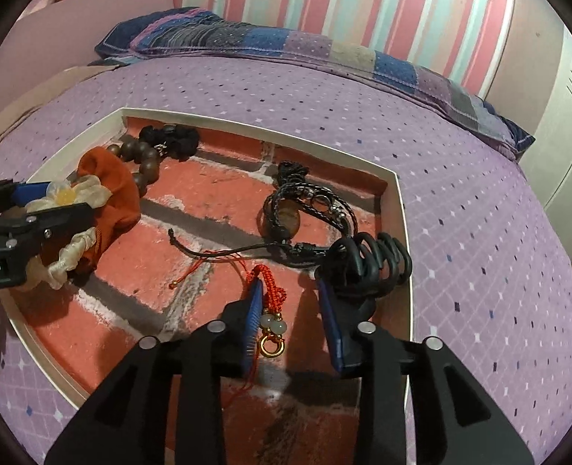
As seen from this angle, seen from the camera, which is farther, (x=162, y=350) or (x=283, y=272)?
(x=283, y=272)

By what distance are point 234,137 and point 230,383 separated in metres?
0.203

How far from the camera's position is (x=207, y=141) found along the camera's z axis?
212mm

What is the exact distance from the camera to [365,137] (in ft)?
0.972

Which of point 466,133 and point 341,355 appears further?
point 466,133

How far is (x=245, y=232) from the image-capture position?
0.520 feet

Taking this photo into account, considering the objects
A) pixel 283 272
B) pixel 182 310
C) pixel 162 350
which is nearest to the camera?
pixel 162 350

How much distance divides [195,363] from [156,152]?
0.619 feet

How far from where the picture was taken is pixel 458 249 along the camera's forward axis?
0.605ft

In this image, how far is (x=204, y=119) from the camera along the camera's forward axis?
0.199 meters

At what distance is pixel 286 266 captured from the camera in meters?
0.147

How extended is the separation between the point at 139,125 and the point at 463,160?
572 mm

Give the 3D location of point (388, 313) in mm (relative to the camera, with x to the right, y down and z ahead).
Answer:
(62, 49, 123)

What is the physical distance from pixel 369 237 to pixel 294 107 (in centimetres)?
29.2

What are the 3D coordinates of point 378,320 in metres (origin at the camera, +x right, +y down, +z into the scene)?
(0.058, 0.055, 0.128)

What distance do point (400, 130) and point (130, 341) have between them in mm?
471

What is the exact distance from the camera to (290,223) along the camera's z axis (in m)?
0.155

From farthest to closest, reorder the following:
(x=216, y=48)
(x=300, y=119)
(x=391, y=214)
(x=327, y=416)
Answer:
(x=216, y=48) > (x=300, y=119) > (x=391, y=214) > (x=327, y=416)

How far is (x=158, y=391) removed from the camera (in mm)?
50

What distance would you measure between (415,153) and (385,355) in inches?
13.35

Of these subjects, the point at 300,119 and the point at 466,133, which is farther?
the point at 466,133

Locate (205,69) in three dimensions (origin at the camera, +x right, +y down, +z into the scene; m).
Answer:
(-0.217, -0.435, 0.475)

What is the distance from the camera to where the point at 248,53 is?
24.89 inches
